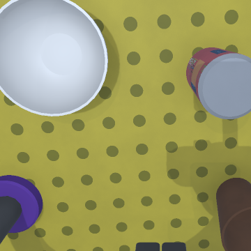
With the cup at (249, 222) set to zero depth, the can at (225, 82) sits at -14.4 cm.
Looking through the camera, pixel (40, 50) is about 40.7 cm away.
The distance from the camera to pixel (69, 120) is 43.7 cm.
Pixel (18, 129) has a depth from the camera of 44.8 cm.
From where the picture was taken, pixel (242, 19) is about 37.4 cm away.
